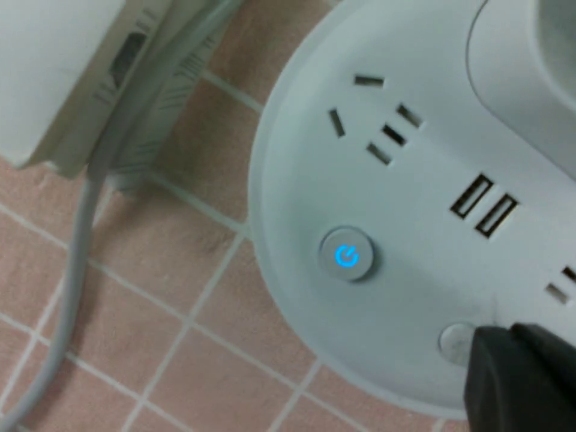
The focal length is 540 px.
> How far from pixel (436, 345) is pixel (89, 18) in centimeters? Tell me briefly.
The distance from pixel (89, 18) to pixel (436, 345) is 13.6 centimetres.
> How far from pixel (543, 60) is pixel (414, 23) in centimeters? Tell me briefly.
The distance from pixel (414, 23) to pixel (543, 60) is 6.0 centimetres.
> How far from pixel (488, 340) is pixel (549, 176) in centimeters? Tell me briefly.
The distance from pixel (549, 176) to pixel (488, 340) is 6.1 centimetres.
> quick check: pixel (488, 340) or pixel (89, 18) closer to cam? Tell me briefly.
The nearer to the camera, of pixel (488, 340) and pixel (89, 18), is pixel (488, 340).
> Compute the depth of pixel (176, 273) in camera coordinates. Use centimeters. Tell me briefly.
Pixel (176, 273) sits 20.0 centimetres from the camera.
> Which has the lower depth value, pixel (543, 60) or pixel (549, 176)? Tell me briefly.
Between pixel (543, 60) and pixel (549, 176), the one closer to the camera is pixel (543, 60).
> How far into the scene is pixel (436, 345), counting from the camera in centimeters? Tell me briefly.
The range from the camera to pixel (436, 345) is 16.2 centimetres.
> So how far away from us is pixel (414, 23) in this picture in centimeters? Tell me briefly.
In this image, the depth of pixel (414, 23) is roughly 14.4 centimetres.
